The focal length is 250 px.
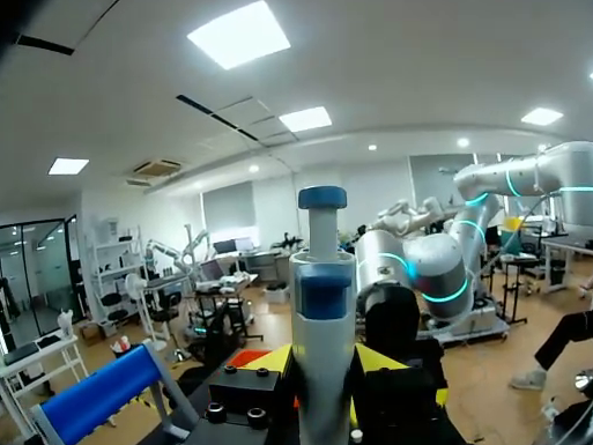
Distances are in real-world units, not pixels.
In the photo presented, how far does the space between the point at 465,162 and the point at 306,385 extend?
19.590 feet

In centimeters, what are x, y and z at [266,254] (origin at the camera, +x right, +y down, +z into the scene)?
(-69.2, 73.2, 557.3)

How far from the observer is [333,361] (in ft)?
0.249

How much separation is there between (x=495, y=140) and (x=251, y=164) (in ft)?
15.550

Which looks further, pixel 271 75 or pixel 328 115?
pixel 328 115

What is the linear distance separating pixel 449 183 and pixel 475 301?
3.669 metres

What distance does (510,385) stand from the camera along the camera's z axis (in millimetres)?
882

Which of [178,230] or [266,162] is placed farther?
[178,230]

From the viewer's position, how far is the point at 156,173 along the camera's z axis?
3948mm

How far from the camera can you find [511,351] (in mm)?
1220

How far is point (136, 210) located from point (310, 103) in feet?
13.842

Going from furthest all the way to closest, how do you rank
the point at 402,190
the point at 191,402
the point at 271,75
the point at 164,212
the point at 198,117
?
1. the point at 164,212
2. the point at 402,190
3. the point at 198,117
4. the point at 271,75
5. the point at 191,402

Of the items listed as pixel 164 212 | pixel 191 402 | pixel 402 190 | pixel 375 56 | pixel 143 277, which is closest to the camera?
pixel 191 402

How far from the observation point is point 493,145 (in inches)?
143.90

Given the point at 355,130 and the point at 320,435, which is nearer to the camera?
the point at 320,435

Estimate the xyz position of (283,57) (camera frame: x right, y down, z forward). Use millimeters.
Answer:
(-147, -1428, 1760)

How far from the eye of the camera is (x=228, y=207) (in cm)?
604.1

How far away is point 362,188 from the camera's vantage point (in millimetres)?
5154

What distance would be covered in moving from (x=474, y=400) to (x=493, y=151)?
5367 millimetres

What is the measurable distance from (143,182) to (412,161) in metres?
5.518

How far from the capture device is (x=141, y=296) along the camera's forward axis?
8.256 ft

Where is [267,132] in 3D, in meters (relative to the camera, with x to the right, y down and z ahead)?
(-0.442, -1.335, 3.444)

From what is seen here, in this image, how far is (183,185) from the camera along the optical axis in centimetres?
500.5
